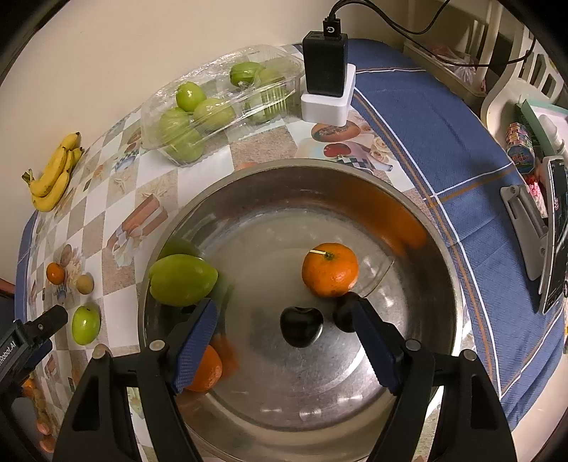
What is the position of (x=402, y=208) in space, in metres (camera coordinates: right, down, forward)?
(0.082, -0.025, 0.133)

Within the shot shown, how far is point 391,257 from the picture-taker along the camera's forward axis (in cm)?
14.8

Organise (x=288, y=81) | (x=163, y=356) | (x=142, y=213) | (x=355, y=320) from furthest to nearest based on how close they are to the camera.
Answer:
(x=142, y=213) > (x=288, y=81) > (x=355, y=320) > (x=163, y=356)

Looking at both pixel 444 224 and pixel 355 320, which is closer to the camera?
pixel 355 320

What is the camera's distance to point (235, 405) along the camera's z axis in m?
0.134

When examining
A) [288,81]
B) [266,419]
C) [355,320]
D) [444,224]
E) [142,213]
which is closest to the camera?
[355,320]

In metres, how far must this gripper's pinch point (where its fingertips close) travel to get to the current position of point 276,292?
0.031

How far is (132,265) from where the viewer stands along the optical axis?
190 mm

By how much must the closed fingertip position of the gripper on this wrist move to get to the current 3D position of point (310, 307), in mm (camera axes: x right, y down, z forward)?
(18, 9, 23)

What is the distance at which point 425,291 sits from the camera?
0.128 meters

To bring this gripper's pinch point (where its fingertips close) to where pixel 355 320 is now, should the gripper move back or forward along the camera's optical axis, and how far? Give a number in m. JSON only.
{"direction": "back", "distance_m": 0.026}

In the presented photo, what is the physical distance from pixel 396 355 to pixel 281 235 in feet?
0.409

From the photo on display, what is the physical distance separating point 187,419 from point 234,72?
0.369m

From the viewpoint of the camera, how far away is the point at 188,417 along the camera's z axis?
11.1 cm

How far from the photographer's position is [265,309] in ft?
0.516

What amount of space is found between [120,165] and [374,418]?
0.422 meters

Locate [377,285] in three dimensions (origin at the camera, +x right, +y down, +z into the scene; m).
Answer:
(0.069, 0.030, 0.147)

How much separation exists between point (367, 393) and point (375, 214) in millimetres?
135

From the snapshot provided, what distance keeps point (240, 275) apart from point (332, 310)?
2.97 inches

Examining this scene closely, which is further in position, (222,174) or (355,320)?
(222,174)

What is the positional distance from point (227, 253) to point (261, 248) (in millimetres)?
29

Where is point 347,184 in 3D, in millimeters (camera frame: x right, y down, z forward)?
(47, -44, 151)

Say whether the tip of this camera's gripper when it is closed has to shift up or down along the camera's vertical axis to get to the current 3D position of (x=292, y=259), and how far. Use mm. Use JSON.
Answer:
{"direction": "up", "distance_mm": 25}

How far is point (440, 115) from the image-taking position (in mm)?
190

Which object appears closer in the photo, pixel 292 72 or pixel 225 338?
pixel 225 338

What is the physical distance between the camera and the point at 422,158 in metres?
0.175

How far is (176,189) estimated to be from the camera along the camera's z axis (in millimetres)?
209
